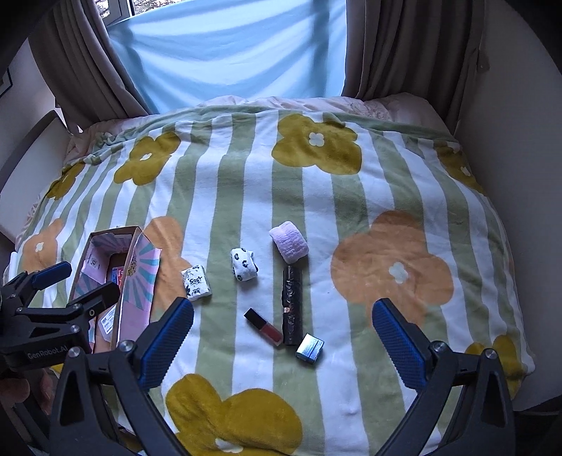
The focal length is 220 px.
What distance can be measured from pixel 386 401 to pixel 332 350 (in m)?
0.151

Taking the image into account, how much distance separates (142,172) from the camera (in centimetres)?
54.1

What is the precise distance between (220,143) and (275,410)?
65.6cm

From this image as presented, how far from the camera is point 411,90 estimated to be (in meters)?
0.663

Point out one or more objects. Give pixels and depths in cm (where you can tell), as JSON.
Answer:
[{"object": "red lip gloss", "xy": [263, 327], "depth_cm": 35.6}, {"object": "pink fluffy roll", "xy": [289, 242], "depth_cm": 40.1}, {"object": "light blue sheet", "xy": [228, 49]}, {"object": "panda-print roll", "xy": [243, 264], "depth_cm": 38.8}, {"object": "floral tissue pack", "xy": [197, 282], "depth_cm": 38.9}, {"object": "black tube", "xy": [292, 304], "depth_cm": 36.6}]

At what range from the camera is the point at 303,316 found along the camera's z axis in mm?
371

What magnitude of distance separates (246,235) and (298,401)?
1.133 ft

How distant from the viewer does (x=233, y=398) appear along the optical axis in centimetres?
29.2

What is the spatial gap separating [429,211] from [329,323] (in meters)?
0.366

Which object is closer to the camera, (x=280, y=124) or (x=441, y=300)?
(x=441, y=300)

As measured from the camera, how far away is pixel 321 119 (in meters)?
0.601

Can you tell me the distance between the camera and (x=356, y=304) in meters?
0.382

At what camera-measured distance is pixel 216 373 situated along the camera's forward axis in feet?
1.052

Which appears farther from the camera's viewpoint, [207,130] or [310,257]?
[207,130]

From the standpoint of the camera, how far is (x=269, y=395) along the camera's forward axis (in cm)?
29.3

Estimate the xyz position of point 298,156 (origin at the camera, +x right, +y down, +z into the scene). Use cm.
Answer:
(5.3, -20.5, 53.4)

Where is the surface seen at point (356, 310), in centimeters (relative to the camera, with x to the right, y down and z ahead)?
(15.0, 14.5, 37.6)
